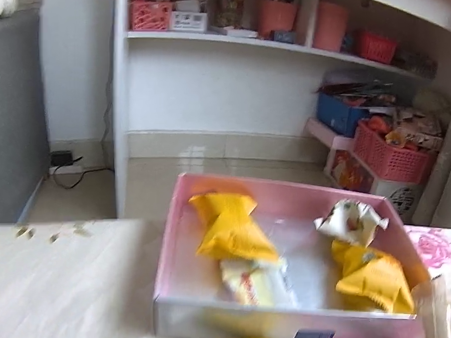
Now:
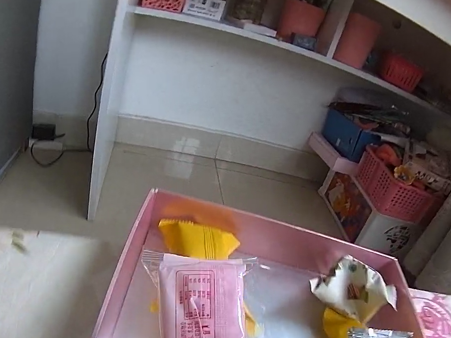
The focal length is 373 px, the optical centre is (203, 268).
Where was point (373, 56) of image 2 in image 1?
[348, 38]
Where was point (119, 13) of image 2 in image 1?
[117, 39]
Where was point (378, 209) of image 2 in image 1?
[379, 176]
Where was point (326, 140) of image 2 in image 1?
[322, 122]
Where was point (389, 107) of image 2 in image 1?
[372, 81]
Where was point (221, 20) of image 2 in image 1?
[206, 30]
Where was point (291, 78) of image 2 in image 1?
[278, 72]
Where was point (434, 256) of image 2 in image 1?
[438, 209]
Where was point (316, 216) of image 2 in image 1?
hidden
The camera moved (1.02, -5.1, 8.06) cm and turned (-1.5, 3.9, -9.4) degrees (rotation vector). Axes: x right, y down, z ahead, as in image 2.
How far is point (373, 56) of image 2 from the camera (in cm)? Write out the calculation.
Match in image 1: (348, 38)
Lens distortion: too large to triangulate
Estimated depth ~ 84.0 cm
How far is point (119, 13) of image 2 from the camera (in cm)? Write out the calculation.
Match in image 1: (117, 39)
Lens distortion: too large to triangulate
Estimated depth ~ 50.4 cm
